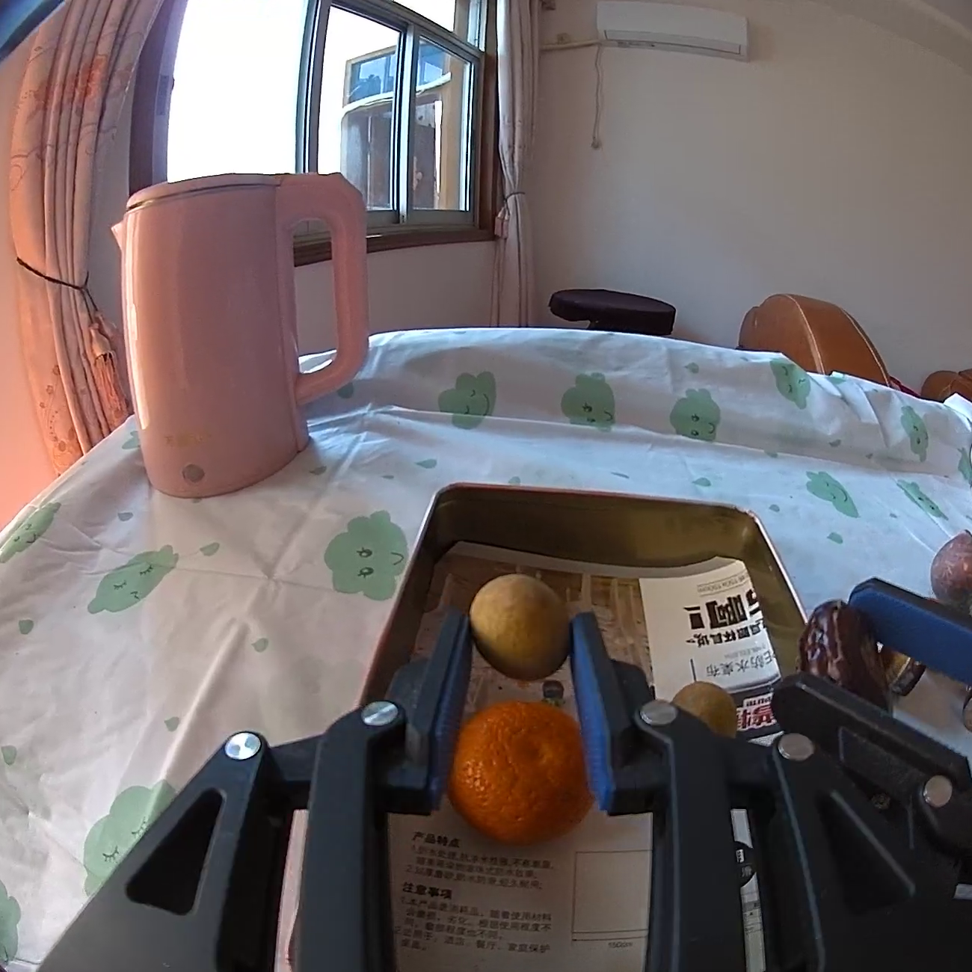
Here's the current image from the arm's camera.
To bring the small yellow-brown round fruit at (517, 615) over to the tall pink plastic kettle, does the robot need to move it down or up in the image?
up
Quick check: is the small yellow-brown round fruit at (517, 615) narrow enough for fingers that open to 0.97 cm?
no
hey, quick one: if someone slid the tall pink plastic kettle over to the small yellow-brown round fruit at (517, 615), would it be getting closer to the camera or farther from it?
closer
If the small yellow-brown round fruit at (517, 615) were picked up and set down at the tall pink plastic kettle, which way would it have moved across the image: left or right?
left
